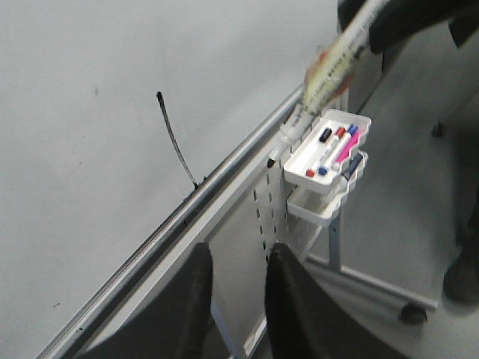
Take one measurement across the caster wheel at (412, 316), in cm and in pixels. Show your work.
Actual span ≈ 5.8 cm
Edges: (410, 324), (416, 306)
Span in pixels = √((416 - 410)² + (324 - 306)²) = 19 px
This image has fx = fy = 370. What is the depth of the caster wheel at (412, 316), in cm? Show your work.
Distance from the camera = focal length · actual span / span in pixels = 370 · 5.8 / 19 = 112.9 cm
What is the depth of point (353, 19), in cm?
19.7
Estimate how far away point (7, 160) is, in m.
0.24
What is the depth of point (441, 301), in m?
1.18
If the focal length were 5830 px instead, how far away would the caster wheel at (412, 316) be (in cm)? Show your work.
Distance from the camera = focal length · actual span / span in pixels = 5830 · 5.8 / 19 = 1779.7 cm
